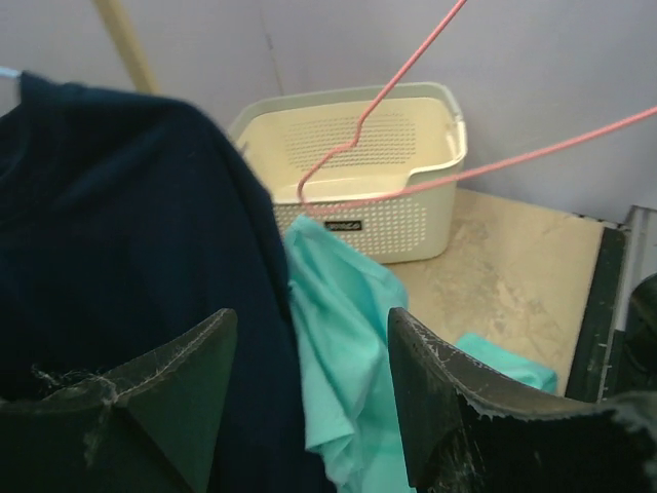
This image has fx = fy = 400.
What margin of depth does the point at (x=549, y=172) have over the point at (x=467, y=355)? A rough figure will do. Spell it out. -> six hundred twenty-seven millimetres
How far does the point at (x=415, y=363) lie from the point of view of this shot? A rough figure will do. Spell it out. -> one hundred seven millimetres
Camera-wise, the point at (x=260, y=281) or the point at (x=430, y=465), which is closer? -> the point at (x=430, y=465)
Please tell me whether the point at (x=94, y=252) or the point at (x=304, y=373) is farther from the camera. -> the point at (x=304, y=373)
